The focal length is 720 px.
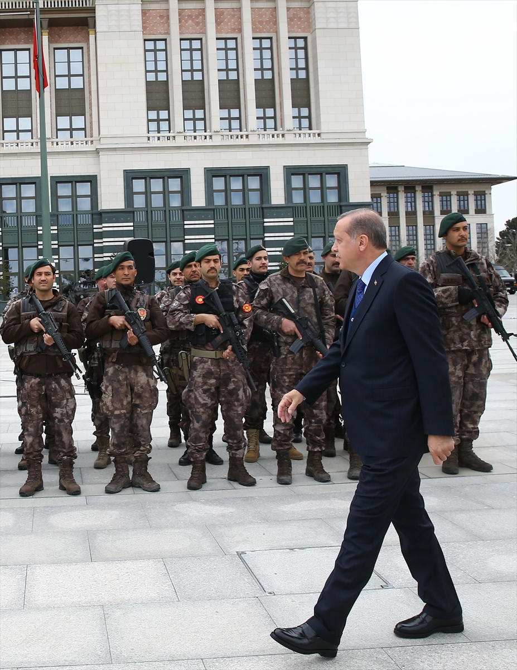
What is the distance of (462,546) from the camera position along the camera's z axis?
4750 millimetres

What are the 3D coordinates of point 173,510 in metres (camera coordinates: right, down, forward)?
(-0.68, 1.40, 5.80)

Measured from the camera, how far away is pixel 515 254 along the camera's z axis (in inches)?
2970

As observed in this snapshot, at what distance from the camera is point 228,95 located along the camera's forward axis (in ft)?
152

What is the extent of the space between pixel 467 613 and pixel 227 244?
42306mm

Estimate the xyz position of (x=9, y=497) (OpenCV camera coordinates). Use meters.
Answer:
(-2.17, 1.41, 6.29)

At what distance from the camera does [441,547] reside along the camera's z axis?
478cm

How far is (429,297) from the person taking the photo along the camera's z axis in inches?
126

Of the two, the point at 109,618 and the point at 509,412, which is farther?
the point at 509,412

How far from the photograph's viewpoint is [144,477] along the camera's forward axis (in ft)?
21.4

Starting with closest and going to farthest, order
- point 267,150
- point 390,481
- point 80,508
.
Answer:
point 390,481 < point 80,508 < point 267,150

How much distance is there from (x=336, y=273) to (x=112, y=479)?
3.59 m

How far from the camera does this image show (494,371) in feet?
50.7

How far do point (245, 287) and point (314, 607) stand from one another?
4198mm

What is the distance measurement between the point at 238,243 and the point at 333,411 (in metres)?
38.3

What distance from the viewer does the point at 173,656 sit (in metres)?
3.28

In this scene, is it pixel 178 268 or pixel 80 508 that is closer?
pixel 80 508

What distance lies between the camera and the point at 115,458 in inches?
258

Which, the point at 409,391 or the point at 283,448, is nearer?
the point at 409,391

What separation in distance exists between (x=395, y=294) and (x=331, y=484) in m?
3.72

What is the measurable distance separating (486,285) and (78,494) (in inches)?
165

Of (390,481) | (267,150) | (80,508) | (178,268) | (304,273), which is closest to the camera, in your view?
(390,481)

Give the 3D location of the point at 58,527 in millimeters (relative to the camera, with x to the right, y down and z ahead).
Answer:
(-1476, 1421, 5355)
